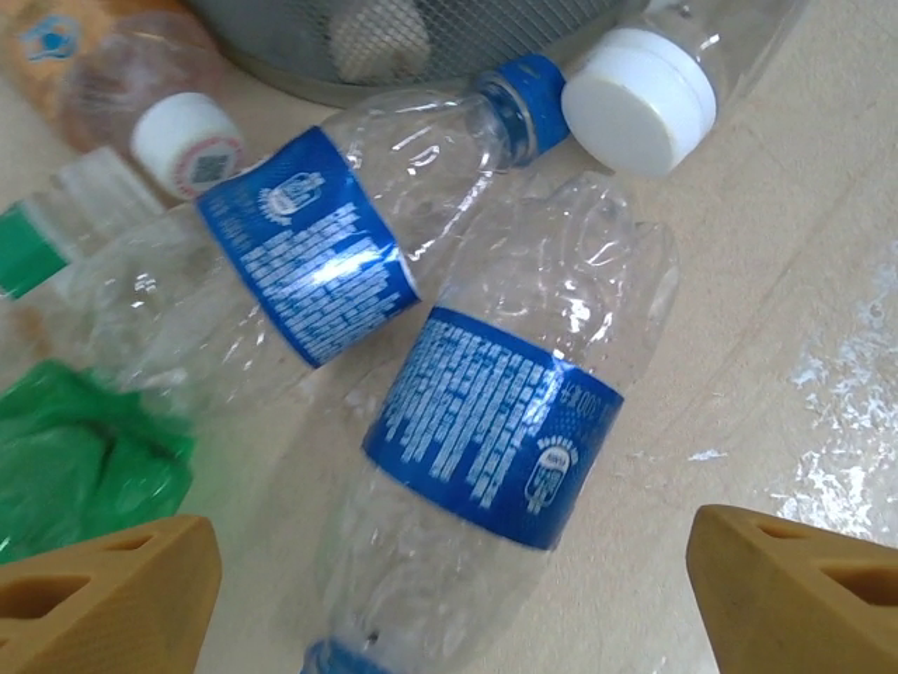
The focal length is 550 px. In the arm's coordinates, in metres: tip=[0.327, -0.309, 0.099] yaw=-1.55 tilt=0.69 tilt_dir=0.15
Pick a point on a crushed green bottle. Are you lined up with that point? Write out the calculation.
Crushed green bottle: pixel (77, 455)
Where the gripper would land if lowered straight down: (459, 519)
Offset right in the image ≈ -0.098 m
Offset up in the image ≈ 0.012 m
Image right, in the arm's axes = (cos(yaw), sin(yaw)) = (cos(-1.55), sin(-1.55)) = (0.021, -1.000)
Image up, in the arm's axes = (-sin(yaw), cos(yaw)) = (1.000, 0.021)
Move = offset right × image right + offset up × image up = -0.098 × (0.021, -1.000) + 0.012 × (1.000, 0.021) = (0.010, 0.098) m
Goal = tip + move = (0.327, -0.309) + (0.010, 0.098) = (0.337, -0.211) m
Length of the move = √(0.010² + 0.098²) = 0.099 m
Lined up (within 0.02 m)? 0.099 ≥ 0.02, so no
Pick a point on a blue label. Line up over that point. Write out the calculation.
Blue label: pixel (498, 437)
Where the gripper would land if lowered straight down: (459, 519)
Offset right in the image ≈ 0.008 m
Offset up in the image ≈ 0.017 m
Image right, in the arm's axes = (cos(yaw), sin(yaw)) = (cos(-1.55), sin(-1.55)) = (0.021, -1.000)
Image up, in the arm's axes = (-sin(yaw), cos(yaw)) = (1.000, 0.021)
Move = offset right × image right + offset up × image up = 0.008 × (0.021, -1.000) + 0.017 × (1.000, 0.021) = (0.017, -0.008) m
Goal = tip + move = (0.327, -0.309) + (0.017, -0.008) = (0.344, -0.317) m
Length of the move = √(0.017² + (-0.008)²) = 0.019 m
Lined up already (within 0.02 m)? 0.019 < 0.02, so yes
